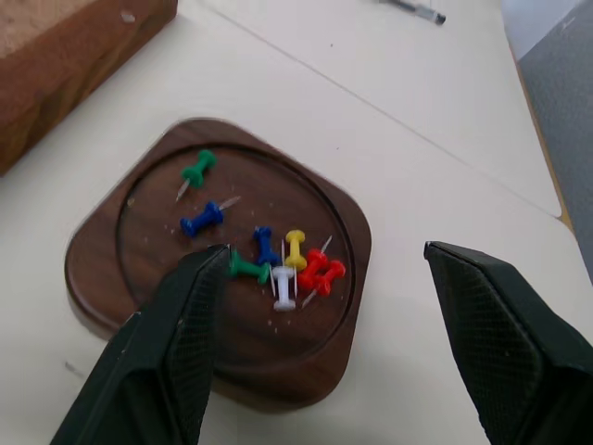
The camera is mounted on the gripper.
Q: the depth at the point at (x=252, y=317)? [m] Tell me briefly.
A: Estimated at 0.120 meters.
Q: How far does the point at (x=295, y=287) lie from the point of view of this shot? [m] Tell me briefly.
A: Around 0.131 meters.
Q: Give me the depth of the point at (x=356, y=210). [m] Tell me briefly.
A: Roughly 0.161 meters.
